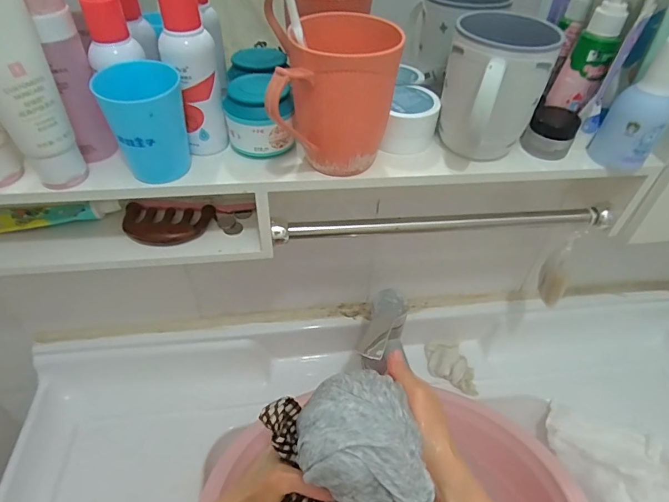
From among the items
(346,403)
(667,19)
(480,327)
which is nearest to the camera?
(346,403)

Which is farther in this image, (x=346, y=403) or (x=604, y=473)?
(x=604, y=473)

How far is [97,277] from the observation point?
71.5 cm

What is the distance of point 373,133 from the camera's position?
1.189 feet

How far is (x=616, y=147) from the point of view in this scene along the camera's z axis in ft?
1.302

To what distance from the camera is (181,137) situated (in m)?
0.366

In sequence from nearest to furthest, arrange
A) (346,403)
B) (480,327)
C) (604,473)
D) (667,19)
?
(346,403) → (667,19) → (604,473) → (480,327)

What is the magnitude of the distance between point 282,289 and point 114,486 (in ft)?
1.145

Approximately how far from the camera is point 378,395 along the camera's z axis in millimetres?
337

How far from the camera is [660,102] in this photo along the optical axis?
0.370 m

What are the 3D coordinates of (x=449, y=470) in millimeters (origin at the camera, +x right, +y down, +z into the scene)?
(91, 174, 344)

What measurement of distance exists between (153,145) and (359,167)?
169 millimetres

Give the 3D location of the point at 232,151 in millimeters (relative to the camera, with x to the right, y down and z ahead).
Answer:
(-95, -93, 407)

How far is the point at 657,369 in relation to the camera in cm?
68.3

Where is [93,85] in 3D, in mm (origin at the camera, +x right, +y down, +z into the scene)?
(-175, -120, 314)

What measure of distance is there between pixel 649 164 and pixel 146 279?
744mm

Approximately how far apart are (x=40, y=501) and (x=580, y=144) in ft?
2.503

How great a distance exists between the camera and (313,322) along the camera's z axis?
26.59 inches

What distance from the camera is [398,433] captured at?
0.317 meters

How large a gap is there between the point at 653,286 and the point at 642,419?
0.738 ft

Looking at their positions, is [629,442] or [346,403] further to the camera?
[629,442]

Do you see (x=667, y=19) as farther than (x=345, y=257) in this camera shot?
No

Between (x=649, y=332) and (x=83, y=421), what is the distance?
0.890 m
